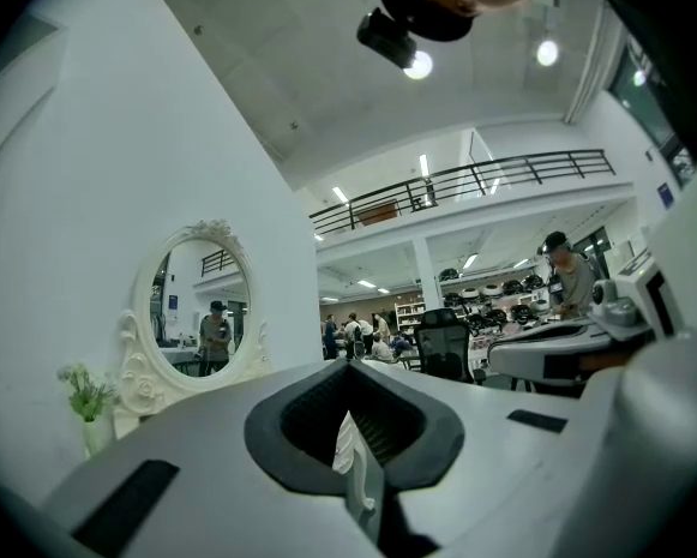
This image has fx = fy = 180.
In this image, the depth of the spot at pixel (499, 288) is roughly 239.2 centimetres.
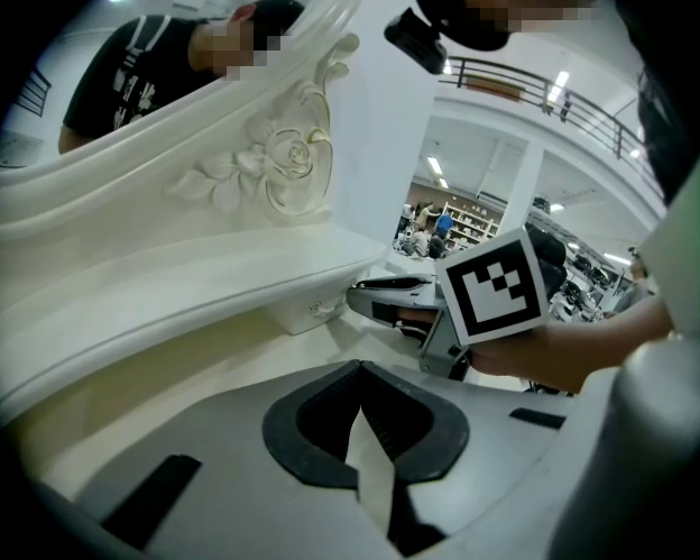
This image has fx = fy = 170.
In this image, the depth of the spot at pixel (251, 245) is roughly 15.9 centimetres.
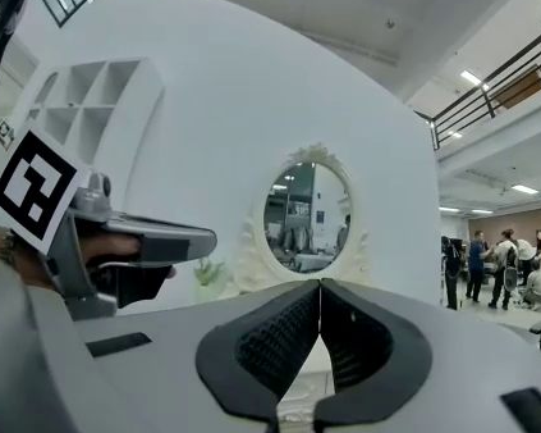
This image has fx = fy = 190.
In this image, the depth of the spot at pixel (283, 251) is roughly 92.6 centimetres.
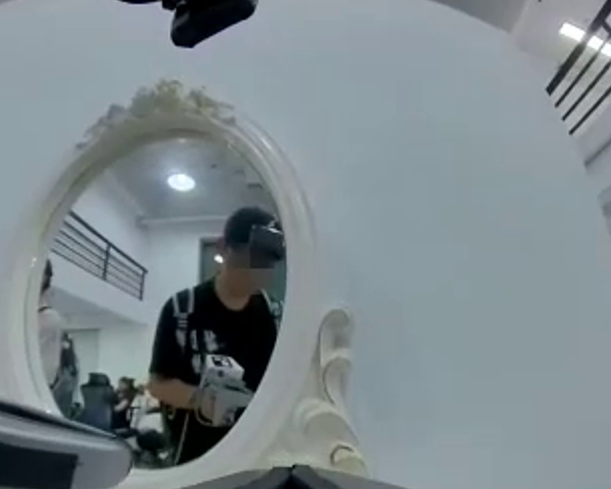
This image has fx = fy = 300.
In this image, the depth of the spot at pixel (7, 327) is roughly 35.1 centimetres.
